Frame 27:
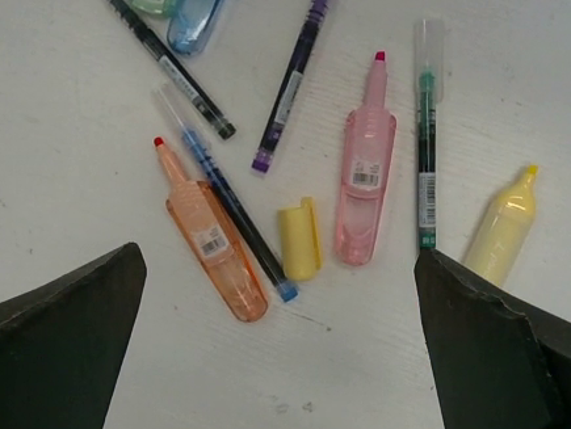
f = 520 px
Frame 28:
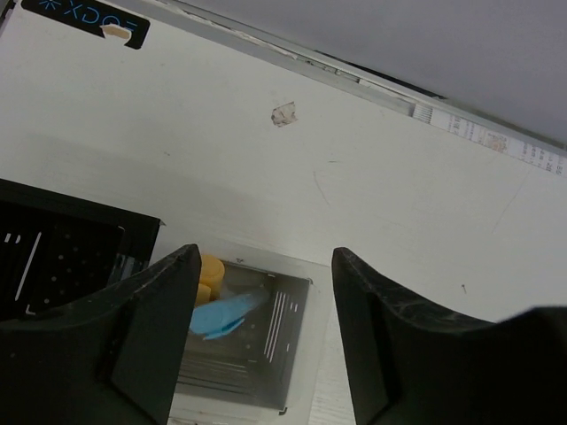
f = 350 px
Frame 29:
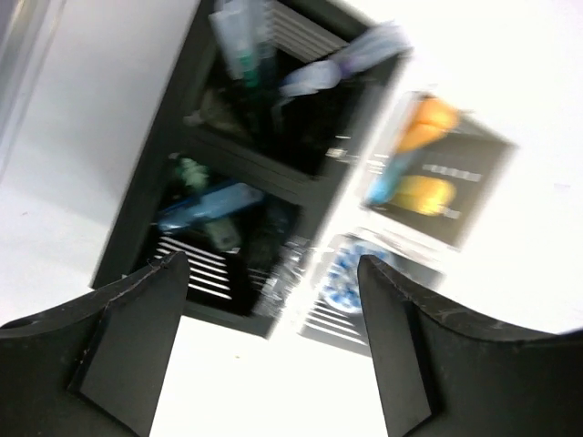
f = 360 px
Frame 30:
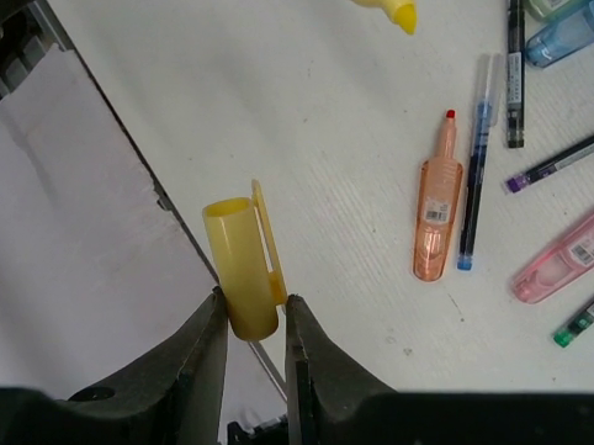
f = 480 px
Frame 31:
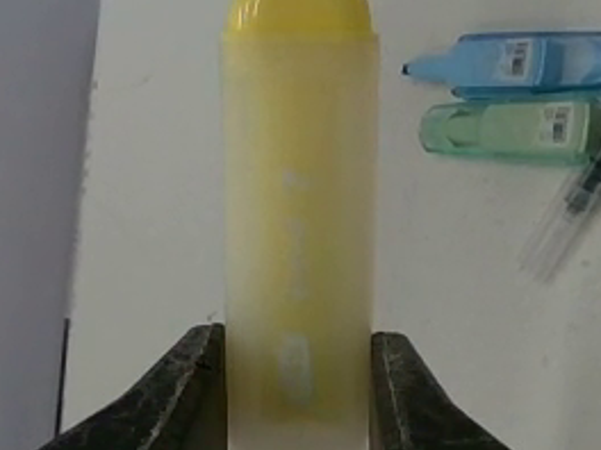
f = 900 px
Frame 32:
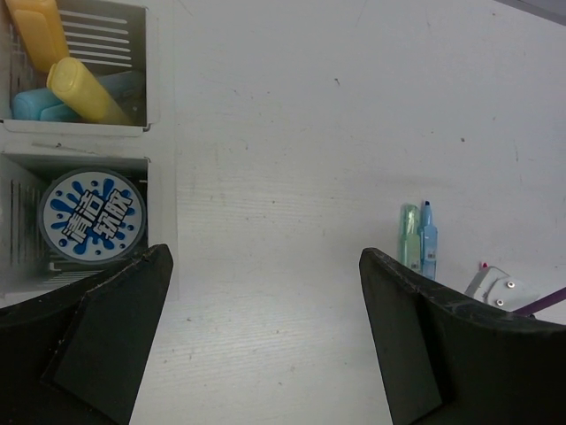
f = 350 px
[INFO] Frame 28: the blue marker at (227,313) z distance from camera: 199 mm.
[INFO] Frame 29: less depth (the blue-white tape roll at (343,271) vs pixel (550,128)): The blue-white tape roll at (343,271).
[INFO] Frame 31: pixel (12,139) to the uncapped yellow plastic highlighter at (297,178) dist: 564 mm.
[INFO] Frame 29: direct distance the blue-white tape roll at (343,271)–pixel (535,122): 299 mm.
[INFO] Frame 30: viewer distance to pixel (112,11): 399 mm.
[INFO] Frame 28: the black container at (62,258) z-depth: 274 mm.
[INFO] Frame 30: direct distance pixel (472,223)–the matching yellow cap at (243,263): 238 mm.
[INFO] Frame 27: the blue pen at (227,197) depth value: 290 mm.
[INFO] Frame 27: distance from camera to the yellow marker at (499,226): 270 mm.
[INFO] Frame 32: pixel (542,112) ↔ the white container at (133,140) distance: 617 mm.
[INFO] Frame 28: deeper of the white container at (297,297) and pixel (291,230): Pixel (291,230).
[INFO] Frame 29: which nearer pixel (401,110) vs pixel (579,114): Pixel (401,110).
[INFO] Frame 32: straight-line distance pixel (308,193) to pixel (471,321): 323 mm.
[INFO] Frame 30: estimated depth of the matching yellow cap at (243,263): 132 mm.
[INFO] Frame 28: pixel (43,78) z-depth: 316 mm.
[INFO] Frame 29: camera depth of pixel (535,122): 386 mm.
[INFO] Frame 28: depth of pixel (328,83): 379 mm.
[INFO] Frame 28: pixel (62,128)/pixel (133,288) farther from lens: Pixel (62,128).
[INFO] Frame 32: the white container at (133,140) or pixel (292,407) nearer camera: The white container at (133,140).
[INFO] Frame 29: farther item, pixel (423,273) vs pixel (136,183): Pixel (423,273).
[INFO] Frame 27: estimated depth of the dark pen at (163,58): 288 mm.
